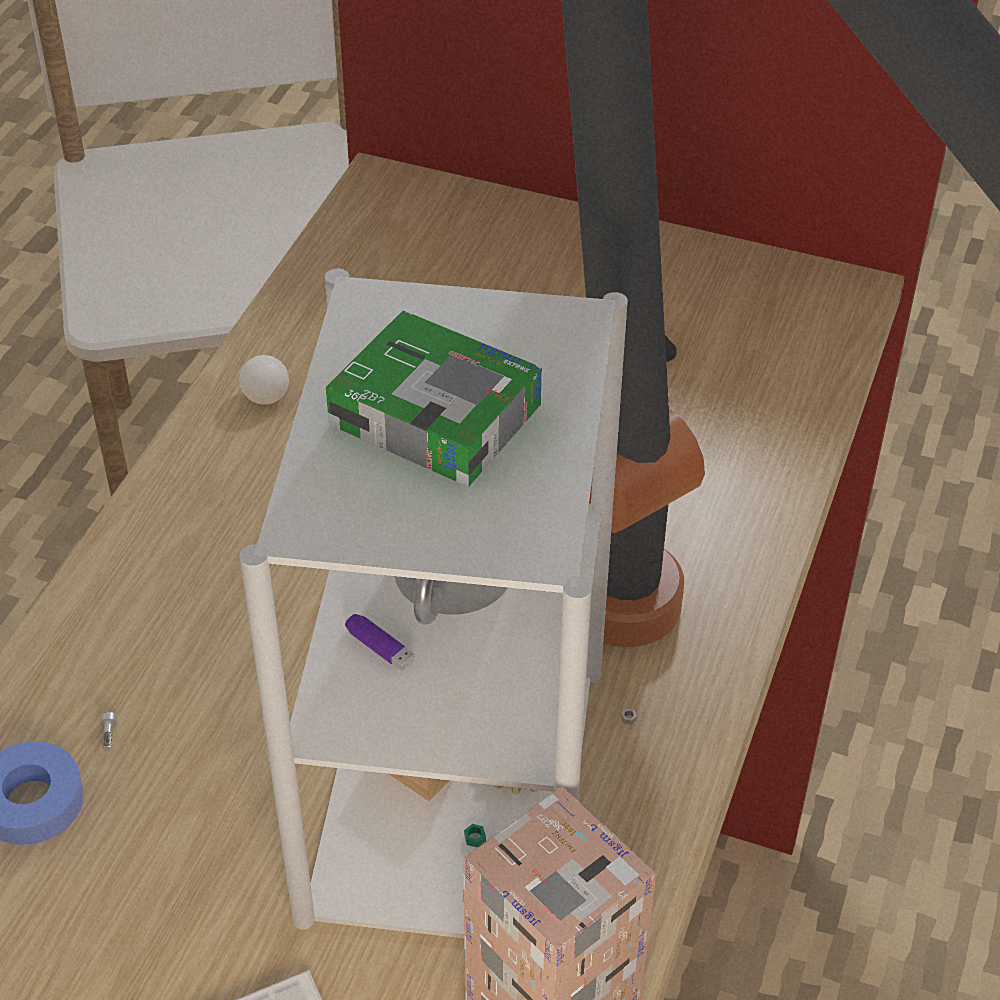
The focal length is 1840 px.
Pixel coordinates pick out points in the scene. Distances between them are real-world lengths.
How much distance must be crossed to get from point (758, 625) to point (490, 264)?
0.459 meters

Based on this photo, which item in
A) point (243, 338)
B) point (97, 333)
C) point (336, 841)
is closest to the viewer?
point (336, 841)

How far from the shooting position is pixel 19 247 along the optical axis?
122.09 inches

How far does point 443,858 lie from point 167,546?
1.154ft

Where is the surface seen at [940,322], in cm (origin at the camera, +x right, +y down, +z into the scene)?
(71.4, -28.8, 297.8)

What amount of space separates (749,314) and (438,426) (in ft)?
2.280

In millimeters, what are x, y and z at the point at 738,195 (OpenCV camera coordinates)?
(211, -269, 1621)

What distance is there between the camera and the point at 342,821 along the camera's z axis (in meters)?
1.214

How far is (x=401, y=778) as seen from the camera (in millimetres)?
1231

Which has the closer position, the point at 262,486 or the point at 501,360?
the point at 501,360

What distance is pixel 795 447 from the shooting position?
4.814ft

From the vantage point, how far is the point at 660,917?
1.171m

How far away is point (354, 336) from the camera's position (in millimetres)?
1034

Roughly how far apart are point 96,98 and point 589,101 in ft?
5.052

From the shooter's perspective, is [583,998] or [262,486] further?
[262,486]

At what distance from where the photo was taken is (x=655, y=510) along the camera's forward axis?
1.238m

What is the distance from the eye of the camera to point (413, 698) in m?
1.071
